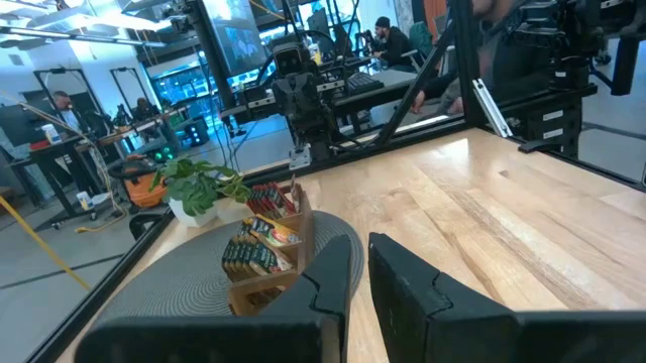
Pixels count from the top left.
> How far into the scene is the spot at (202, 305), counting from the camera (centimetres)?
Estimated at 41.8 cm.
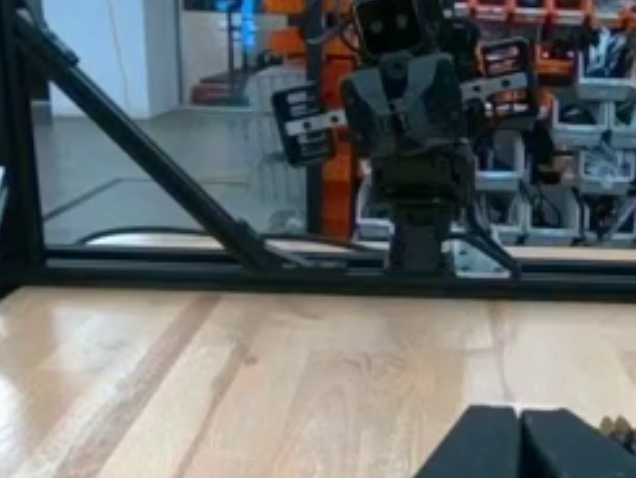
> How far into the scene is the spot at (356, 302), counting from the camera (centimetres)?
Estimated at 73.6 cm.
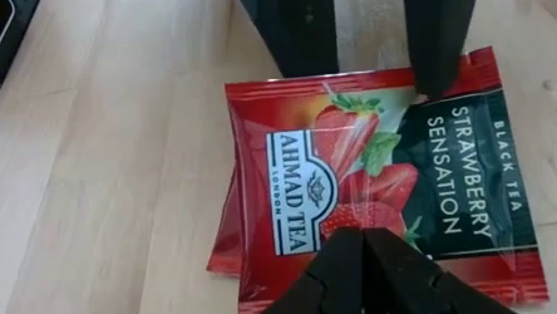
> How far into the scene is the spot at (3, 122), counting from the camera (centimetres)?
Estimated at 13.0 cm.
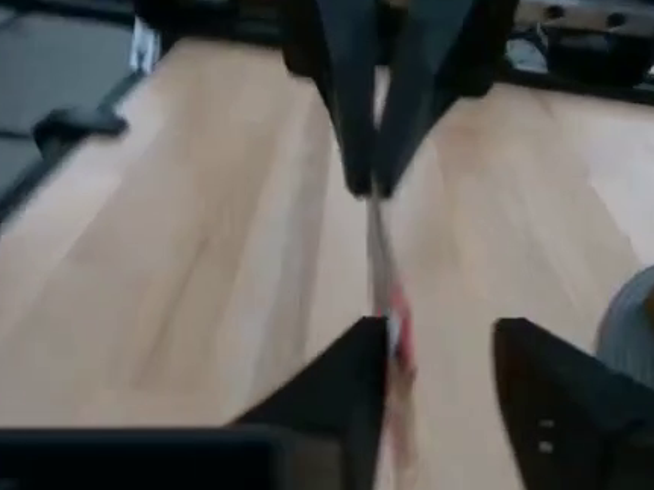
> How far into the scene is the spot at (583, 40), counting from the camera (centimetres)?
Estimated at 15.9 cm.
